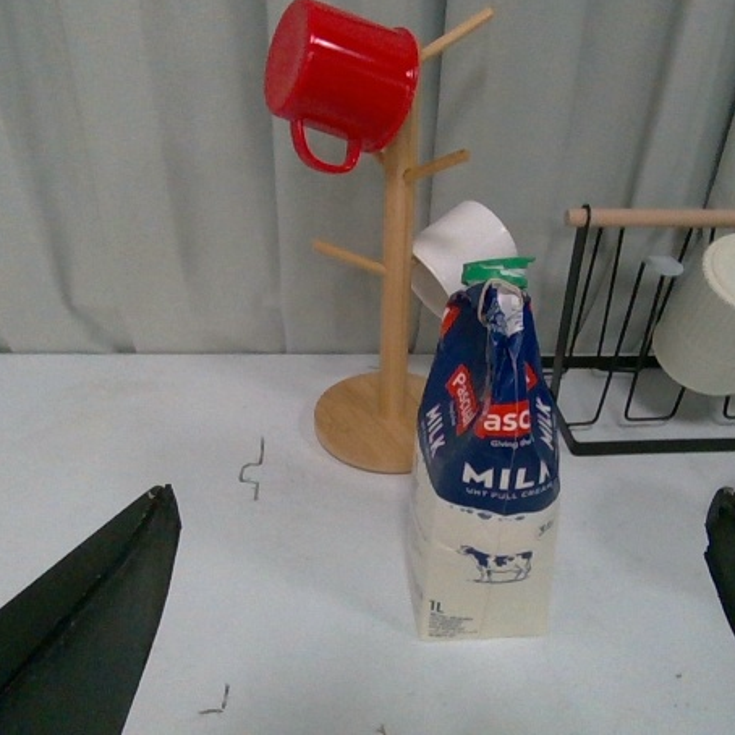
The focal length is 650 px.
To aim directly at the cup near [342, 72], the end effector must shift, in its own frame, up.
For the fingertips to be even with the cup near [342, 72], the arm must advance 12 inches.
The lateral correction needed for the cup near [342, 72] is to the left.
